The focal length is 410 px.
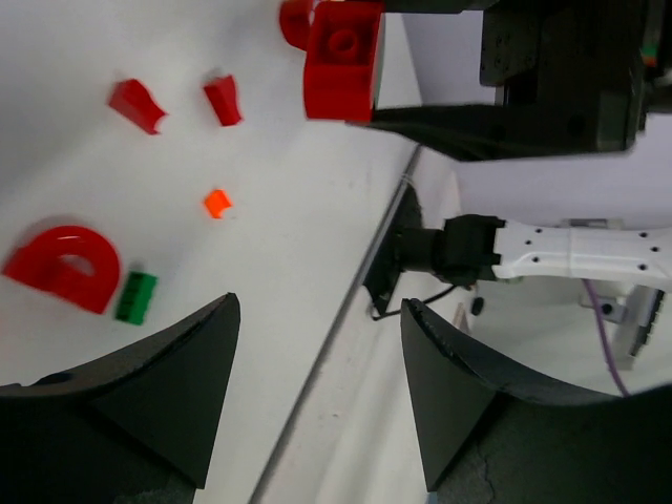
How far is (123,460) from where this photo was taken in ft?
0.232

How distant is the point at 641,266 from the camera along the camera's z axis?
0.430 m

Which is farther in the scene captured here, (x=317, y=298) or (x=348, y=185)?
(x=348, y=185)

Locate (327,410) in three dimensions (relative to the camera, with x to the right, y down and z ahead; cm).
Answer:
(-0.9, 17.8, 47.1)

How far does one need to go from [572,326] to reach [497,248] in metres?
0.919

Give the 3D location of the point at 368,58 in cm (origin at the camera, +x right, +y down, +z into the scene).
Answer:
(1.5, -9.1, 19.0)

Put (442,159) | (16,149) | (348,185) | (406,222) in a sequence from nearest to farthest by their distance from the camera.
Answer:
(16,149)
(348,185)
(406,222)
(442,159)

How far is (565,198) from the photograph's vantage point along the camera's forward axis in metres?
0.782

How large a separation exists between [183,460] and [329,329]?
0.379 metres

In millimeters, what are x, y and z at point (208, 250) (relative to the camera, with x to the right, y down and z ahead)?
(-96, -3, 312)

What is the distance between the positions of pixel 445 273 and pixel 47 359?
1.425 feet

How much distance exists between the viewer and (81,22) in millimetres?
223

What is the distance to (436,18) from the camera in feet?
2.010

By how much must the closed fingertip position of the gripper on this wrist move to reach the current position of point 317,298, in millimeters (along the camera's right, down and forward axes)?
(-13, 30, 299)

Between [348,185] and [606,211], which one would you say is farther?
[606,211]

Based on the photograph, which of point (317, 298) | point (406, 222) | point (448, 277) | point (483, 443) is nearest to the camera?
point (483, 443)

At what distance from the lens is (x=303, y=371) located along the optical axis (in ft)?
1.426

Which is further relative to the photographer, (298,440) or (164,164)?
(298,440)

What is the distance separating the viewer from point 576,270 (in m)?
0.458

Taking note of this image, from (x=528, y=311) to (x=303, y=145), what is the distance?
108.3cm

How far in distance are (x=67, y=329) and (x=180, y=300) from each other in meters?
0.076

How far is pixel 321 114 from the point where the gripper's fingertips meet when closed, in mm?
98

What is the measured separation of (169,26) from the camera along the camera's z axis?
0.268 metres

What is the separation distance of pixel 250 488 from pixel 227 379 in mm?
299

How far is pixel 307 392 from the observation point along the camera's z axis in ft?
1.445

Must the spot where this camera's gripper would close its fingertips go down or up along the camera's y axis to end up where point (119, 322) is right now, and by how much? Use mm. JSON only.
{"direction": "down", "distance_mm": 25}

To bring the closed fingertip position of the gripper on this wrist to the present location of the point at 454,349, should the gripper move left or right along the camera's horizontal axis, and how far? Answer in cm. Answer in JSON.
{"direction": "right", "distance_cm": 3.4}
